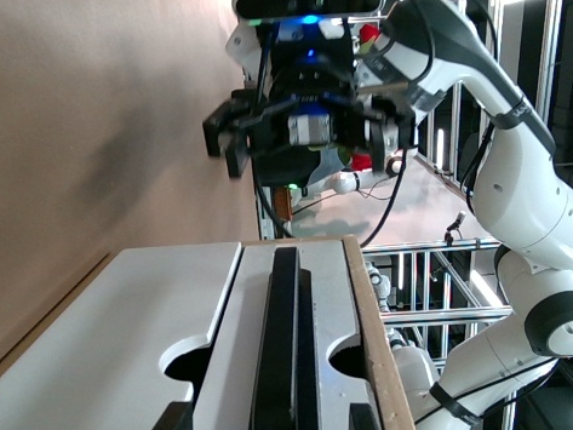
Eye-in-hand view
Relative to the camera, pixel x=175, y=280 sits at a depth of 32.8 cm.
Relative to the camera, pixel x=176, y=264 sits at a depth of 35.4 cm.
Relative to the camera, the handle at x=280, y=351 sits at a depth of 18.0 cm.
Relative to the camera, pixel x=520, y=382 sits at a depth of 73.6 cm.
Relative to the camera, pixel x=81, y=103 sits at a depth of 37.2 cm.
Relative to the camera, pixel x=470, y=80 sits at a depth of 51.8 cm.
